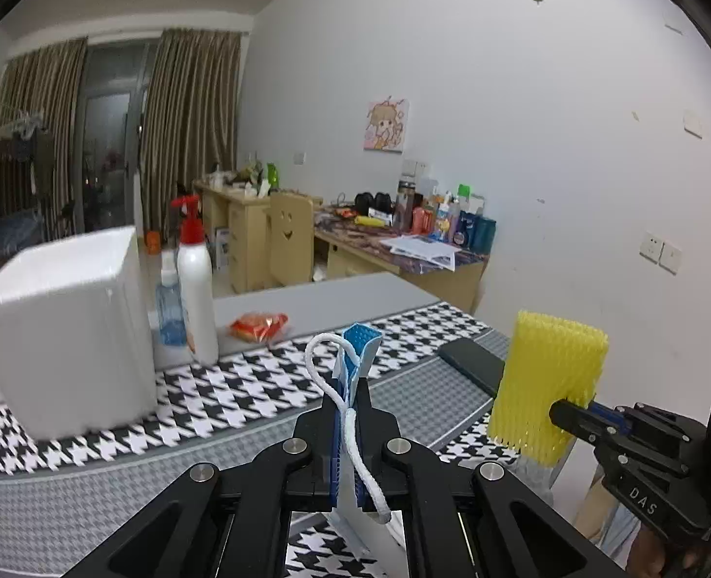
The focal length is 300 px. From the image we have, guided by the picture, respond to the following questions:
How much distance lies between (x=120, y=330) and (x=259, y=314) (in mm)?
236

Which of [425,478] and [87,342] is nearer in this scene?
[425,478]

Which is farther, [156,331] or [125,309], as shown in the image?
[156,331]

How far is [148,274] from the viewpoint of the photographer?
2.23 m

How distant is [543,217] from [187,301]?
3.797ft

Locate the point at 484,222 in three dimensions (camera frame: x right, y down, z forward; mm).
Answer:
(516, -272, 1107)

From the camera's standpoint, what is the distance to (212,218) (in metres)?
2.38

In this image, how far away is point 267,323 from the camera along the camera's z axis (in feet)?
1.29

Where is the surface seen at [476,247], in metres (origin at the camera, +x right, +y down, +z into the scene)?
(0.490, -0.173, 1.148)

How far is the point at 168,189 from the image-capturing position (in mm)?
2867

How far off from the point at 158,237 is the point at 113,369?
319.0 cm

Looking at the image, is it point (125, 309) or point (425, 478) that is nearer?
point (425, 478)

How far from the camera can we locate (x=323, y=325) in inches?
18.02

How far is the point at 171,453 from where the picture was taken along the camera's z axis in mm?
205

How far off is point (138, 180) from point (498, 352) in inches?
150.45

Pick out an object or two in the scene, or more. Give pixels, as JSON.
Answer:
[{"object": "blue face mask", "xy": [360, 348]}]

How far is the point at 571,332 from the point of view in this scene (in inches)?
5.59

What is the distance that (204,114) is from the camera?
9.226 feet
